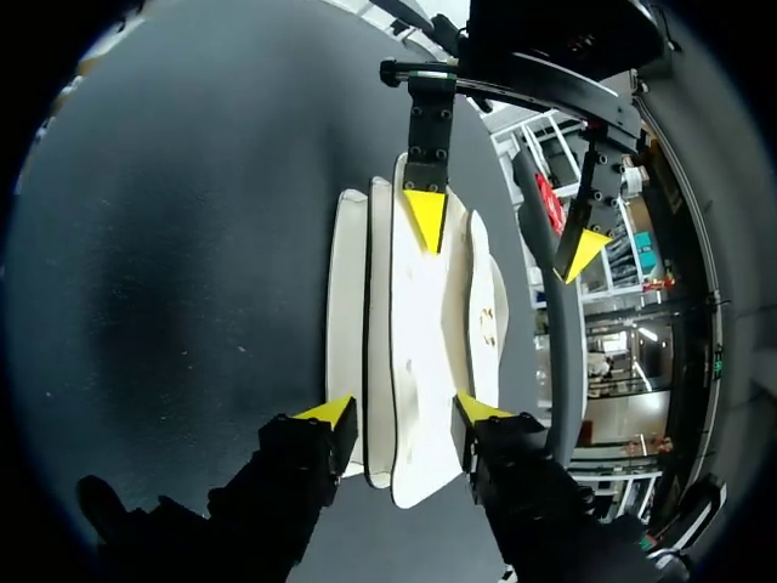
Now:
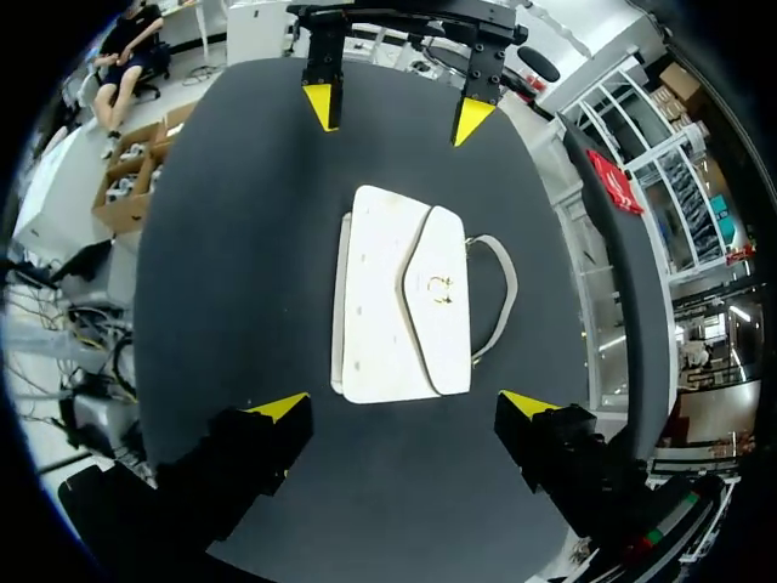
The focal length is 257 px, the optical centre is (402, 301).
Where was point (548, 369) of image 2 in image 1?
[519, 395]
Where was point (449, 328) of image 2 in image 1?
[493, 375]
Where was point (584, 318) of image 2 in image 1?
hidden
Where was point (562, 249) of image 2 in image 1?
[526, 271]
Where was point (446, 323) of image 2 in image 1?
[491, 369]
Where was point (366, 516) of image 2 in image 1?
out of view
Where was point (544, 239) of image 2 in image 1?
[515, 260]
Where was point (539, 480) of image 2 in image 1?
on the gripper
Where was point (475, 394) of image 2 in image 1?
hidden
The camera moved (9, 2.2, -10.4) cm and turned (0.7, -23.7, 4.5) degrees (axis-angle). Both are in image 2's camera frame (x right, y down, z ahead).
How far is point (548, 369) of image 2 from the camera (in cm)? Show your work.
Same point in image 1: (519, 395)
Lens distortion: too large to triangulate
Depth ≈ 35.3 cm
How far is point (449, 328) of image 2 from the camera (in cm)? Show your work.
Same point in image 1: (493, 375)
Lens distortion: small
Without the rotation = (493, 375) rotated by (-0.7, 23.7, -4.5) degrees = (653, 387)
Shift in x = 653 − 449 = 204 px
Pixels from centre = 653 − 402 = 251 px
Depth = (focal length × move right − pixels from centre × move ahead) ÷ shift = (257 × 9 − 251 × (-10.4)) ÷ 204 = (2313 − (-2610.4)) ÷ 204 = 4923.4 ÷ 204 = 24.1 cm
